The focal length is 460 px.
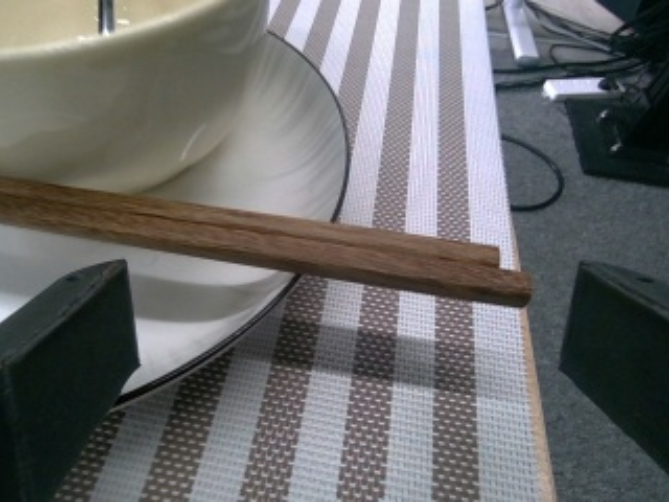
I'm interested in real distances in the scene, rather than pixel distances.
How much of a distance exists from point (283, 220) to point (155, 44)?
1.82 inches

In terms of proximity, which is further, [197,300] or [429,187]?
[429,187]

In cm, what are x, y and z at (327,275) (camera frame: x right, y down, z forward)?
(-0.2, 0.5, 10.4)

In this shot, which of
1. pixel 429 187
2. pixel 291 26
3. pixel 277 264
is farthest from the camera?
pixel 291 26

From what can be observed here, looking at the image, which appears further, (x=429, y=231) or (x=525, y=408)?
(x=429, y=231)

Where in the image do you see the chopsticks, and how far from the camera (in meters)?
(210, 231), 0.106 meters

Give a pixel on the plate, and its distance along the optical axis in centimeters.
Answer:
(304,126), 16.0 centimeters

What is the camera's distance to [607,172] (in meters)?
1.137

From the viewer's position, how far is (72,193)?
11.0 cm

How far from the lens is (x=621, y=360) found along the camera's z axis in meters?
0.078

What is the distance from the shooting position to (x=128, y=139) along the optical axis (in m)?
0.109

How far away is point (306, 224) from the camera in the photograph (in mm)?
107

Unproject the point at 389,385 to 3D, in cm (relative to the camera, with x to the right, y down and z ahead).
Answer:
(1.5, 3.7, 12.5)

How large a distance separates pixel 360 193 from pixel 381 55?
10.0 cm

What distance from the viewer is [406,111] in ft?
0.666

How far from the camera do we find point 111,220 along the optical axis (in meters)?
0.103

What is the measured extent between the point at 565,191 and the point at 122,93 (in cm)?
117.4

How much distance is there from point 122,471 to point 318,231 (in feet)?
0.246

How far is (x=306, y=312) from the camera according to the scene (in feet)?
0.449
